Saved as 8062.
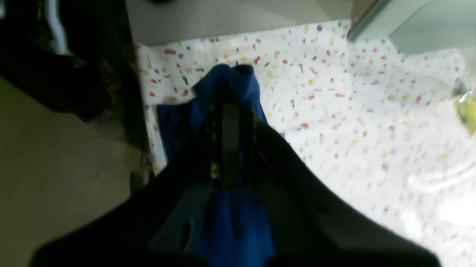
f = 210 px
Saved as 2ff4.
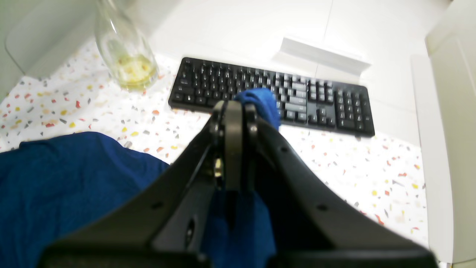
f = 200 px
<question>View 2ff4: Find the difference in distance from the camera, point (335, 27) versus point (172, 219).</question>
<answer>~57.4 cm.</answer>
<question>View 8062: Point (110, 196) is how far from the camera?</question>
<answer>~95.2 cm.</answer>
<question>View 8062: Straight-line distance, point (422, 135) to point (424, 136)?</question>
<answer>~0.5 cm.</answer>
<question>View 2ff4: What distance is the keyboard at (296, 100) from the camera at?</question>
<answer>~45.1 cm.</answer>
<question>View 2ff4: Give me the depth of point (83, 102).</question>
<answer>~41.9 cm.</answer>
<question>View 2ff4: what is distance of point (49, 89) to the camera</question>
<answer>~42.7 cm.</answer>
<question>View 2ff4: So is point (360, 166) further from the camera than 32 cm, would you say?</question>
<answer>Yes.</answer>
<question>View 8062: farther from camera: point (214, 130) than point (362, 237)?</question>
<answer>Yes.</answer>
